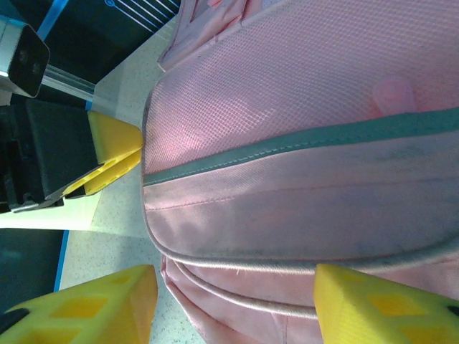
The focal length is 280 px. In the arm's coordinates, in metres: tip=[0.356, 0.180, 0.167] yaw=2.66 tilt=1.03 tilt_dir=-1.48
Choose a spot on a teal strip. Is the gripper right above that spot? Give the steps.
Teal strip: at (435, 122)
Spot straight below the gripper: (298, 277)
Offset right in the picture: about 0.061 m
Offset up in the picture: about 0.052 m
Picture right, in the arm's axes = (cos(yaw), sin(yaw)) = (cos(2.66), sin(2.66)) = (-0.886, 0.463)
Picture up, in the arm's axes = (-sin(yaw), cos(yaw)) = (-0.463, -0.886)
Move = offset right * picture right + offset up * picture up = 0.061 * (-0.886, 0.463) + 0.052 * (-0.463, -0.886) = (-0.078, -0.018) m
New position = tip + move = (0.356, 0.180) + (-0.078, -0.018) = (0.278, 0.162) m
Distance to move = sqrt((-0.078)^2 + (-0.018)^2) = 0.080 m
Lined up (within 0.02 m)? 0.080 >= 0.02, so no
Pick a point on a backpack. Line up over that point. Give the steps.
Backpack: at (302, 117)
Spot straight below the gripper: (298, 277)
Offset right in the picture: about 0.011 m
Offset up in the picture: about 0.074 m
Picture right, in the arm's axes = (cos(yaw), sin(yaw)) = (cos(2.66), sin(2.66)) = (-0.886, 0.463)
Picture up, in the arm's axes = (-sin(yaw), cos(yaw)) = (-0.463, -0.886)
Move = offset right * picture right + offset up * picture up = 0.011 * (-0.886, 0.463) + 0.074 * (-0.463, -0.886) = (-0.044, -0.060) m
New position = tip + move = (0.356, 0.180) + (-0.044, -0.060) = (0.312, 0.120) m
Distance to move = sqrt((-0.044)^2 + (-0.060)^2) = 0.074 m
Lined up before the move (within 0.02 m)? 0.074 >= 0.02, so no
